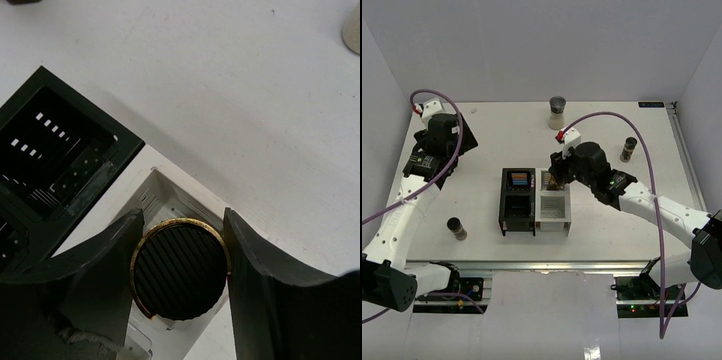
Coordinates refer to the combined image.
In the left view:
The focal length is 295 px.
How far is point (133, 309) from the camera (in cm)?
18.3
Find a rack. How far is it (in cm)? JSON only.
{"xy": [166, 184], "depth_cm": 22.0}
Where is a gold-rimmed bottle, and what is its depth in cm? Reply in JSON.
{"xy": [181, 279], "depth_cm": 11.7}
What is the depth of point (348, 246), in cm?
31.2
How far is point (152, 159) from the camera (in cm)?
20.6
